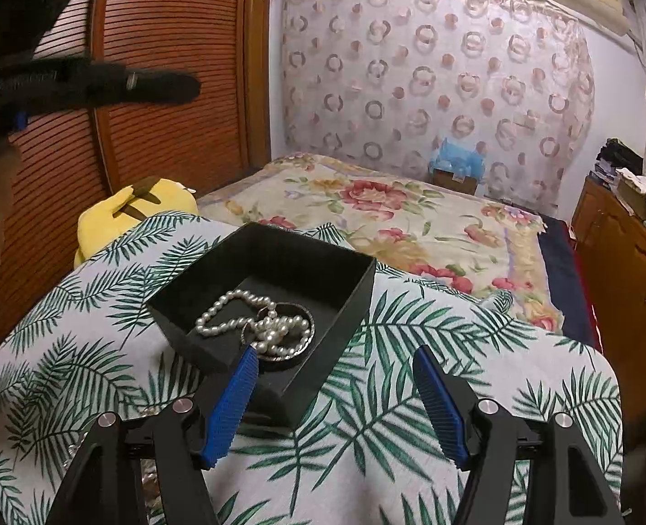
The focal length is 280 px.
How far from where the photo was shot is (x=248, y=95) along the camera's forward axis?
1.14 metres

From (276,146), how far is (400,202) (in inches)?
62.17

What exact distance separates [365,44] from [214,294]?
6.701 feet

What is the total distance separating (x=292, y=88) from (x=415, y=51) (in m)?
0.99

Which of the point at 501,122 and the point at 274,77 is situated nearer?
the point at 501,122

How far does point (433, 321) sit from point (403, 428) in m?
0.10

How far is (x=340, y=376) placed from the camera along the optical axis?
190mm

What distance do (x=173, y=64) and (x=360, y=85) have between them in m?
1.37

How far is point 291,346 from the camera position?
0.673 ft

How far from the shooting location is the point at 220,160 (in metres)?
1.15

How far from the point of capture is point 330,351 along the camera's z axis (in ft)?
0.56

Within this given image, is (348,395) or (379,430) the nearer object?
(379,430)

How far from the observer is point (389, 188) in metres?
1.17

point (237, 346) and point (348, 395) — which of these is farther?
point (237, 346)

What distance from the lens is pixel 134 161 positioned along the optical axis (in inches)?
29.82

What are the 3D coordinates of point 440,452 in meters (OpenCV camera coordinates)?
(0.074, 0.121, 0.137)

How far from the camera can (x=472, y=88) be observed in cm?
139.1

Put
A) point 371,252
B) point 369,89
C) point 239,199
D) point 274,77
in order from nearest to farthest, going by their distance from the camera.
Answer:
point 371,252 < point 239,199 < point 369,89 < point 274,77

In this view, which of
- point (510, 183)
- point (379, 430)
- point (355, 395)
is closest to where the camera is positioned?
point (379, 430)

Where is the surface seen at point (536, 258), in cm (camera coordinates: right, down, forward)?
(75.9, -2.8, 78.9)

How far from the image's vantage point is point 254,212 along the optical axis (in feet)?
3.12

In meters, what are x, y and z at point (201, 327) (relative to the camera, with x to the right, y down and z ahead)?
(-0.103, 0.054, 0.216)

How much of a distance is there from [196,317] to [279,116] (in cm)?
226.2
